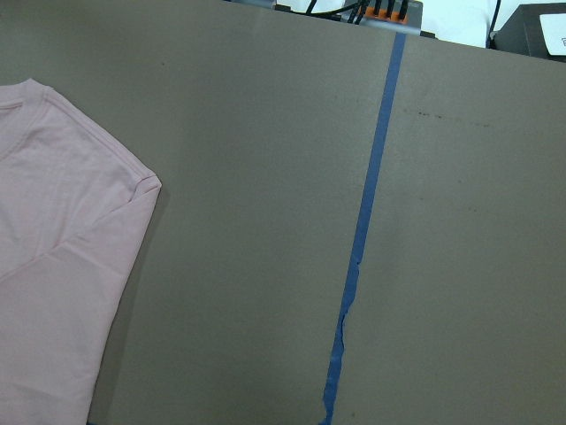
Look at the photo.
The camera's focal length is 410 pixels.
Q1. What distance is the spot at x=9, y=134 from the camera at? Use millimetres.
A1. approx. 379 mm

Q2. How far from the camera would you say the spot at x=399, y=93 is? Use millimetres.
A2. approx. 381 mm

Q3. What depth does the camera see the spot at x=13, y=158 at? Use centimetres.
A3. approx. 37.5 cm

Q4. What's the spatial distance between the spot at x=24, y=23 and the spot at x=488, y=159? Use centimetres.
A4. approx. 46.4 cm

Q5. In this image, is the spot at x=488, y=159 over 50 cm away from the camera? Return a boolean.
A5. false

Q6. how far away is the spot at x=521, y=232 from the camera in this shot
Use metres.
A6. approx. 0.353 m

